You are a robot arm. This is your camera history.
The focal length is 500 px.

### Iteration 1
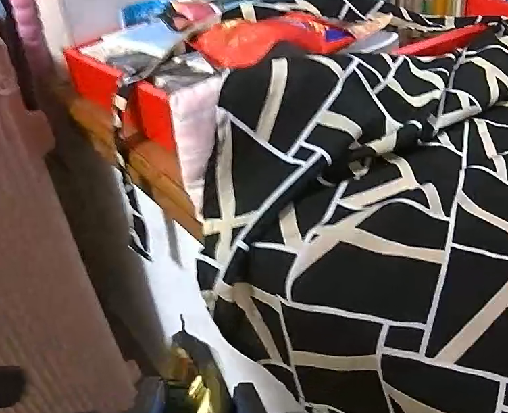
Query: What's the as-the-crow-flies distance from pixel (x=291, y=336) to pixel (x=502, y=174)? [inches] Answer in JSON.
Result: {"estimate_in": 7.7}
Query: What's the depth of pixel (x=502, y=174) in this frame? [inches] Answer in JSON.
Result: {"estimate_in": 13.2}
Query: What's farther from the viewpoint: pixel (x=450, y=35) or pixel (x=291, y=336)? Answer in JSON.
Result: {"estimate": "pixel (x=450, y=35)"}

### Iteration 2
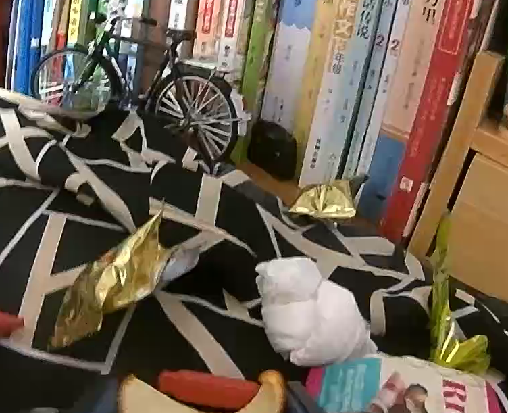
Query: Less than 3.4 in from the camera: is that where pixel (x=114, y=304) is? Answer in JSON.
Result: {"estimate": false}
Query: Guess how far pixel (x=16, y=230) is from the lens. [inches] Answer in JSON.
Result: {"estimate_in": 9.1}
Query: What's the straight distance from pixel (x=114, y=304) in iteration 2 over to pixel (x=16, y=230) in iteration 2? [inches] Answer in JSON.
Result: {"estimate_in": 3.8}
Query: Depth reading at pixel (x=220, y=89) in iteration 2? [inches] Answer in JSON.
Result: {"estimate_in": 12.6}
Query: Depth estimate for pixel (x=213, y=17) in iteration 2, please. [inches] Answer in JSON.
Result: {"estimate_in": 13.2}
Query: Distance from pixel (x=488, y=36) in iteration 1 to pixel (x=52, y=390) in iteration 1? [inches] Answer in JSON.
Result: {"estimate_in": 27.5}
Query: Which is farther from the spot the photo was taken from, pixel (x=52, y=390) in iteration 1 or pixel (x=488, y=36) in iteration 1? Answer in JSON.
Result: {"estimate": "pixel (x=52, y=390) in iteration 1"}
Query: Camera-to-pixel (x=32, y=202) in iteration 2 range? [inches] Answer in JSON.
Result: {"estimate_in": 10.1}
